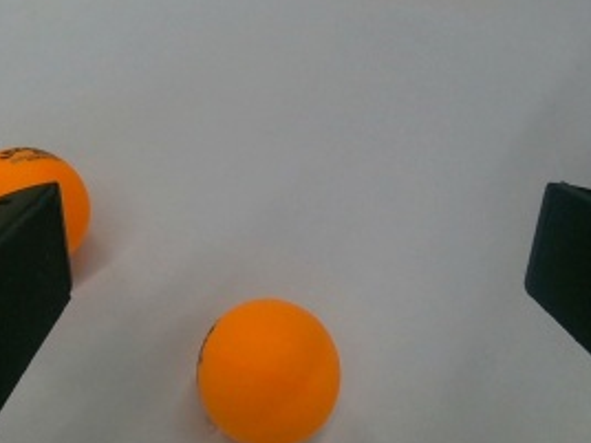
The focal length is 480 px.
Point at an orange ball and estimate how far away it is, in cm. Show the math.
Pixel: (267, 358)
Edges: (197, 374), (338, 374)
Size in the image = 338 - 197 = 141 px
True size ≈ 3.8 cm
Depth = focal length * true size / size in the image = 480 * 3.8 / 141 = 12.9 cm
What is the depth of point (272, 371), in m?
0.122
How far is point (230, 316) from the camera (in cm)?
13.4
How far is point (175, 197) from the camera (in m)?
0.189
